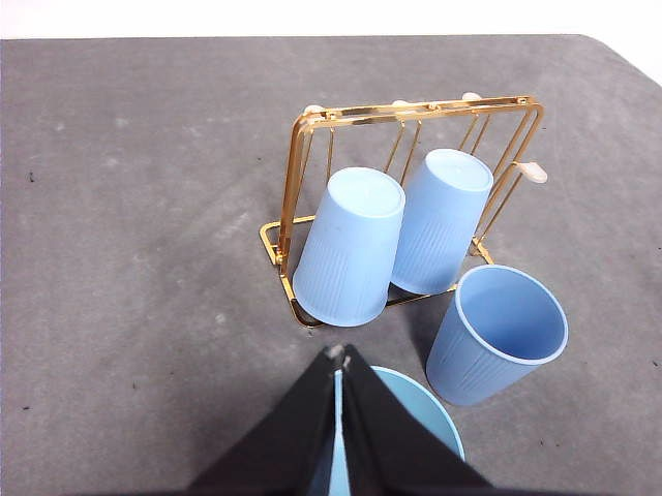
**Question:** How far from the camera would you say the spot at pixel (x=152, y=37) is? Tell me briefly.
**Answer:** In camera coordinates, the spot at pixel (x=152, y=37) has a depth of 68.2 cm.

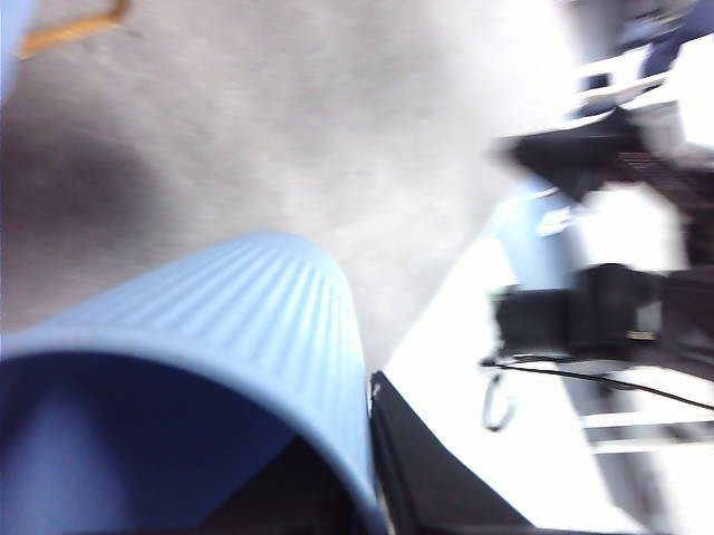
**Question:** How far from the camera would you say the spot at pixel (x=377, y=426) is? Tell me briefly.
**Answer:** In camera coordinates, the spot at pixel (x=377, y=426) has a depth of 9.7 cm.

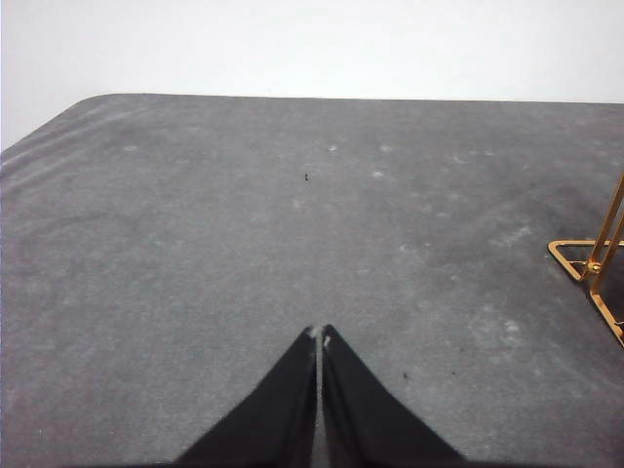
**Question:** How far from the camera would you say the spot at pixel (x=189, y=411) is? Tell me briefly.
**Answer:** In camera coordinates, the spot at pixel (x=189, y=411) has a depth of 23.6 cm.

